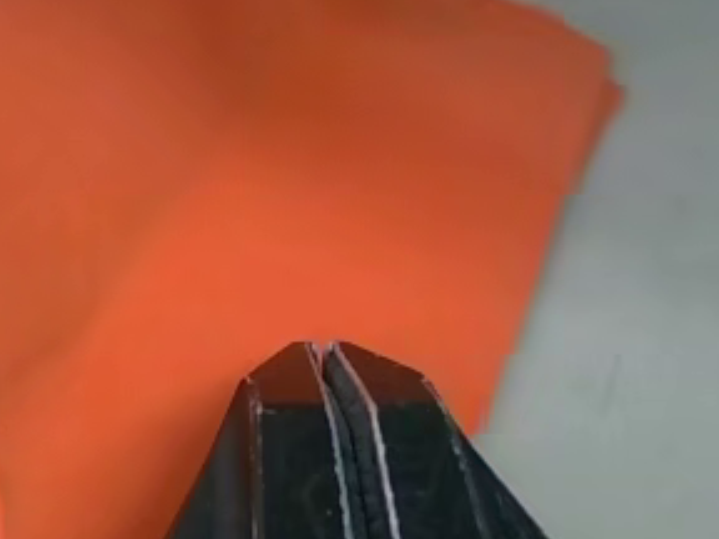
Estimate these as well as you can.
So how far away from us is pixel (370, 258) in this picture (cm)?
about 11.4 centimetres
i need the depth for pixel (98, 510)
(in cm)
about 8.4 centimetres
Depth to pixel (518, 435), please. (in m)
about 0.105 metres
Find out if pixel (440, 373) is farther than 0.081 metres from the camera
yes
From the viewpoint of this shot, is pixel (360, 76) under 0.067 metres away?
no
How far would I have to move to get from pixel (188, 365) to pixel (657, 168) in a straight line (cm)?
about 7.1 centimetres
